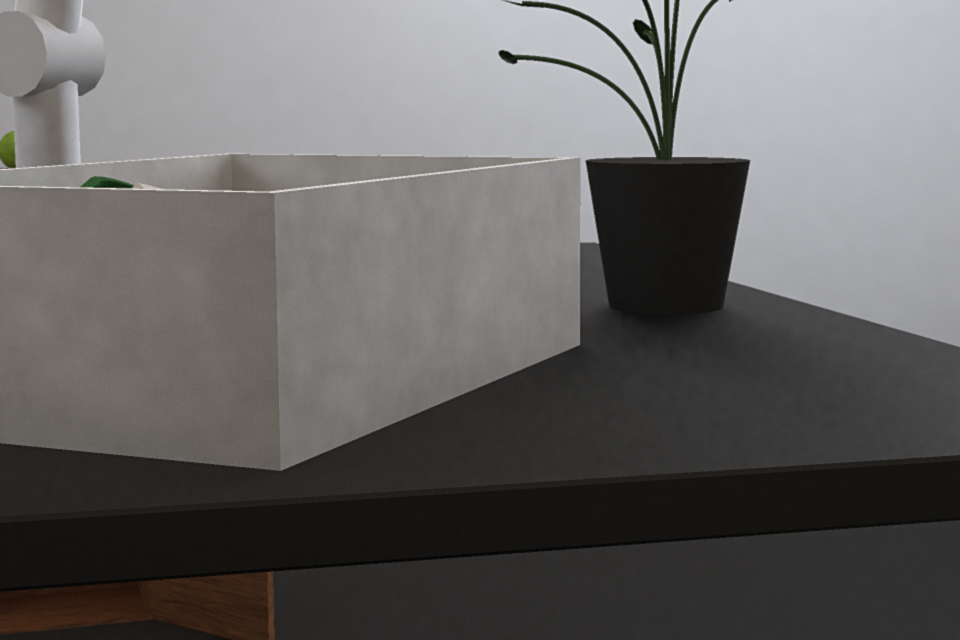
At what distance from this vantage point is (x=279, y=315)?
0.701 m

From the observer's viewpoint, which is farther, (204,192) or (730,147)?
(730,147)

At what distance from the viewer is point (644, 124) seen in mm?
1224

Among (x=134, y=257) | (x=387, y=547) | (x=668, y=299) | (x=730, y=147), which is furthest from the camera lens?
(x=730, y=147)

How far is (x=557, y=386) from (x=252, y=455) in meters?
0.241

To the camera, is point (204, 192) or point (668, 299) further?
point (668, 299)

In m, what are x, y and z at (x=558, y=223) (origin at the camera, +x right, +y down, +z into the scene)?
(0.048, -0.059, 1.007)

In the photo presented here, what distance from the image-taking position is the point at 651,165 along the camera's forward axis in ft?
3.821

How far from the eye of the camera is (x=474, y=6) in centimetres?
418.1

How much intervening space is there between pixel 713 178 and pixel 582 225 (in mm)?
3181

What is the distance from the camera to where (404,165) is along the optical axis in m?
1.079

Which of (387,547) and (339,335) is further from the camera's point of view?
(339,335)

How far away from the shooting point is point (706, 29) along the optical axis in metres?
4.380

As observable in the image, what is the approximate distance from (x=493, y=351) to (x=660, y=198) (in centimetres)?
29.6

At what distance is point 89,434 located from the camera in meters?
0.747

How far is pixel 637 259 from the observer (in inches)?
46.86

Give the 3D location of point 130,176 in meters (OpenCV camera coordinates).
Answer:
(-0.218, -0.090, 1.024)

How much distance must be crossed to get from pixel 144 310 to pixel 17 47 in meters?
0.752

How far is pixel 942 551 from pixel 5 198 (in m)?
2.945

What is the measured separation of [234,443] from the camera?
0.716m

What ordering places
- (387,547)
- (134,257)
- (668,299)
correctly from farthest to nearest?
(668,299), (134,257), (387,547)

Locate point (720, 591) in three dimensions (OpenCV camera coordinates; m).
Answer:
(0.460, 0.519, 3.133)

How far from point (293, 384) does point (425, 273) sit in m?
0.140
